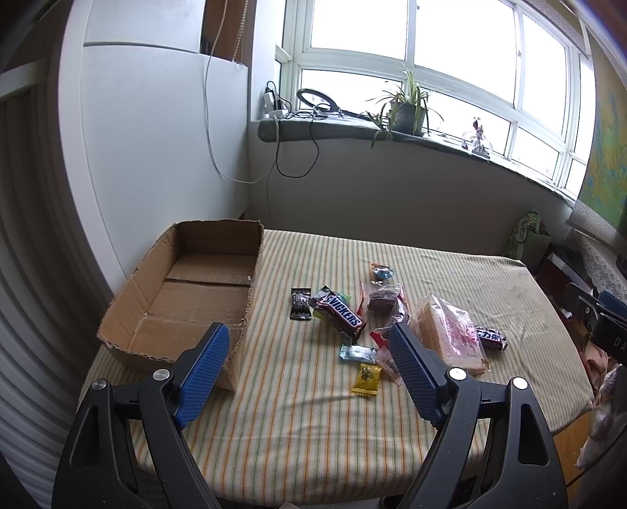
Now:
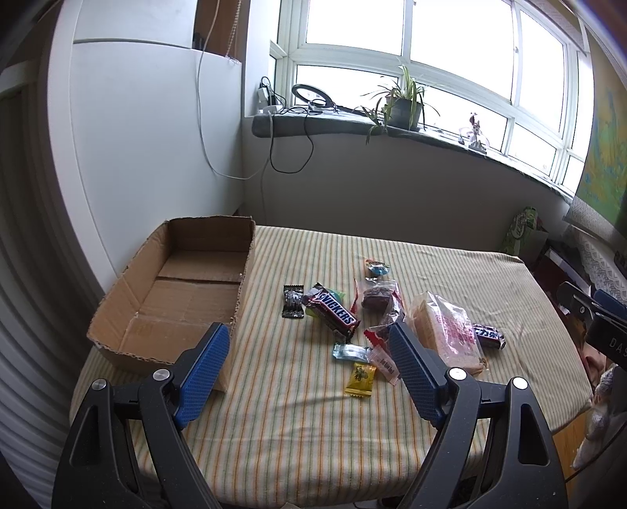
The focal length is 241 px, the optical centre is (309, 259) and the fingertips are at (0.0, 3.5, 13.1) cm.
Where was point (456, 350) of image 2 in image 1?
[459, 351]
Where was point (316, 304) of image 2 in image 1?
[323, 306]
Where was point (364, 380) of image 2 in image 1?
[370, 380]
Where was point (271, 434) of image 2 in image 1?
[280, 432]
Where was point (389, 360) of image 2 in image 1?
[393, 360]
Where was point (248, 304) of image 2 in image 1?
[256, 306]
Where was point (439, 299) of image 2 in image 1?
[443, 302]
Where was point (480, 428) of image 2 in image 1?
[482, 428]
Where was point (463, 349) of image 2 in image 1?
[466, 351]
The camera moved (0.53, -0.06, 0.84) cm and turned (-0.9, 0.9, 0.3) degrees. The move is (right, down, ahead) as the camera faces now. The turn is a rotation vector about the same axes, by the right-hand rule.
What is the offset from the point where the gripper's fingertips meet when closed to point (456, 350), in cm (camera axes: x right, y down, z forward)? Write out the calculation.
In image 1: (459, 351)
Lens distortion: too large to triangulate
Estimated depth ≈ 21.4 cm
Right of the camera ≈ 16.1 cm
Down from the camera ≈ 9.9 cm
Offset = (right, down, depth) − fingertips = (16.1, 9.9, 21.4) − (0.0, 3.5, 13.1) = (16.1, 6.4, 8.3) cm
Between the fingers? no
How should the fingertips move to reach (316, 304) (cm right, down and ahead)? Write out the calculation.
In image 1: (323, 306)
Lens distortion: small
Without the rotation = (323, 306) rotated by (0.9, -0.9, -0.3) degrees = (319, 302)
Disparity in x = 319 − 316 = 3 px, too small to triangulate
Estimated depth ≈ 27.6 cm
Right of the camera = (x − centre x) × depth / focal length = (316 − 309) × 27.6 / 241 = 0.8 cm
Down from the camera = (y − centre y) × depth / focal length = (304 − 259) × 27.6 / 241 = 5.2 cm
Offset = (right, down, depth) − fingertips = (0.8, 5.2, 27.6) − (0.0, 3.5, 13.1) = (0.8, 1.7, 14.5) cm
Between the fingers? no
